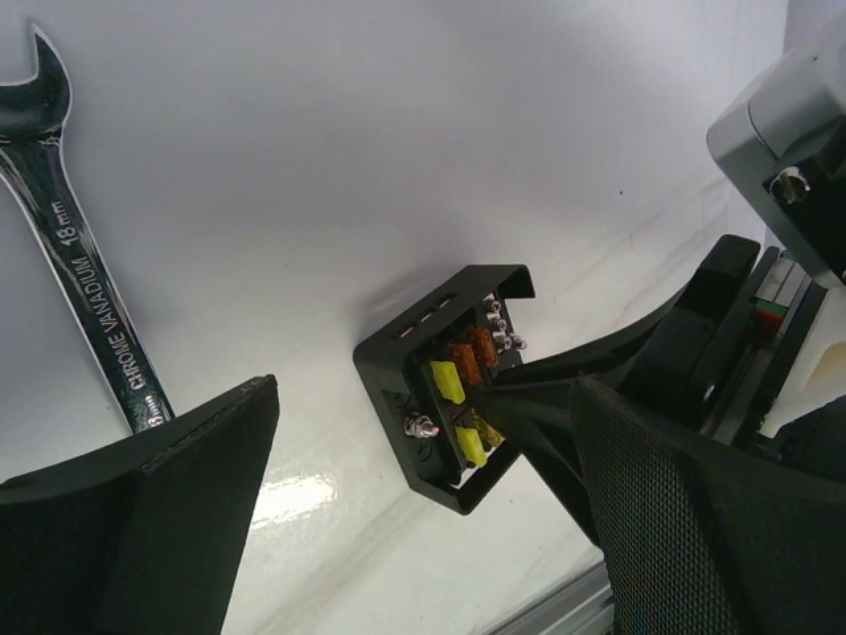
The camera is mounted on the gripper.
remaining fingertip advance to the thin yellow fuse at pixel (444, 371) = 3.6 centimeters
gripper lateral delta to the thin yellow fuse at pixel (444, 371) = right: 1.5 centimeters
